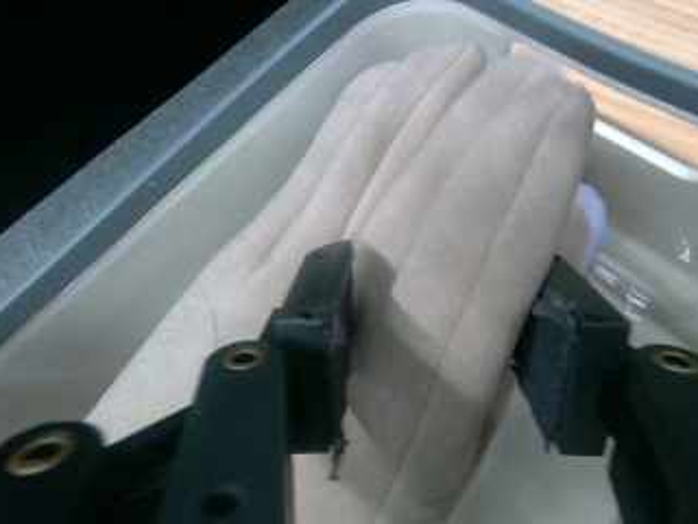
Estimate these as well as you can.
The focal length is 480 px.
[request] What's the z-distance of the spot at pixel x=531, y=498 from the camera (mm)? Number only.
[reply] 168
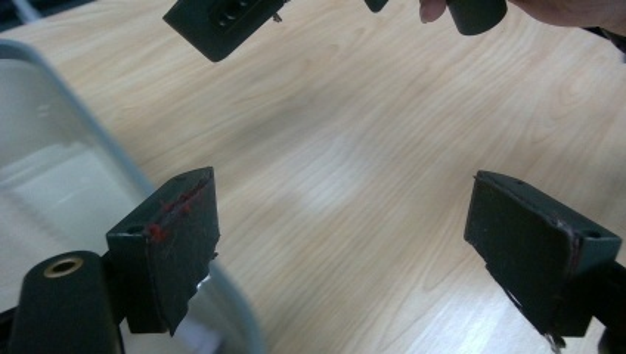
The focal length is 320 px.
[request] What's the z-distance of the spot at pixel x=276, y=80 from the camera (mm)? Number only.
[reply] 323
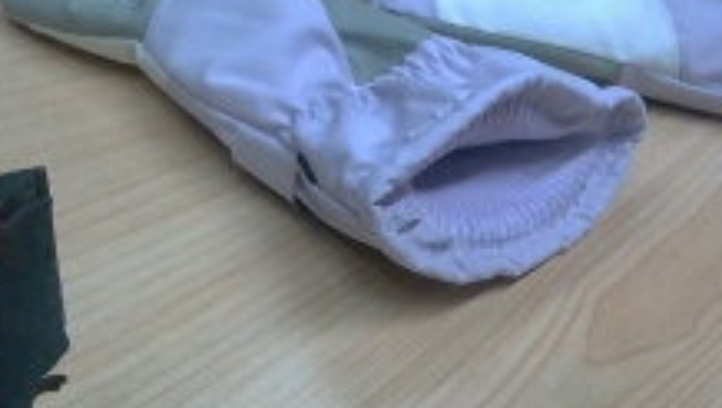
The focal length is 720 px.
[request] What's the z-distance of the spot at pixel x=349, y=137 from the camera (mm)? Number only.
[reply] 174
